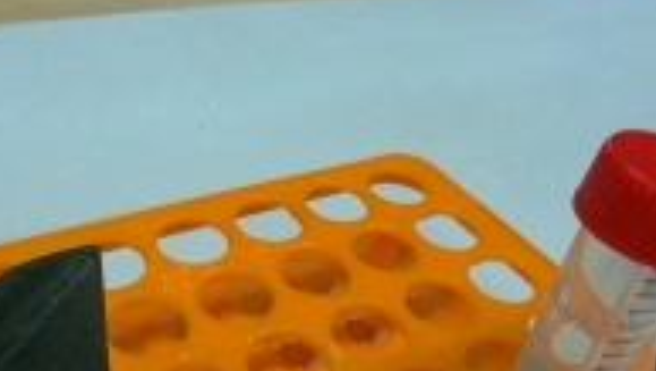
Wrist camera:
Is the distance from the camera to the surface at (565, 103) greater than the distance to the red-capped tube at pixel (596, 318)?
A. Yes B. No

A

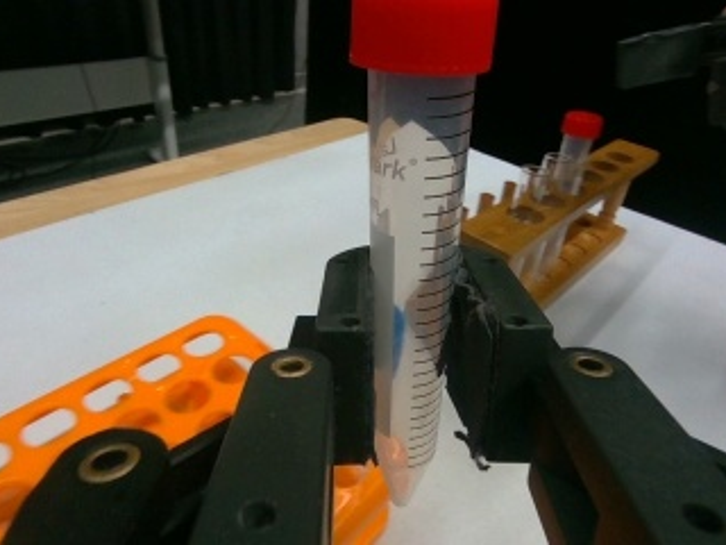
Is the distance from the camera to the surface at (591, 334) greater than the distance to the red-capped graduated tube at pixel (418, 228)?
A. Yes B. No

A

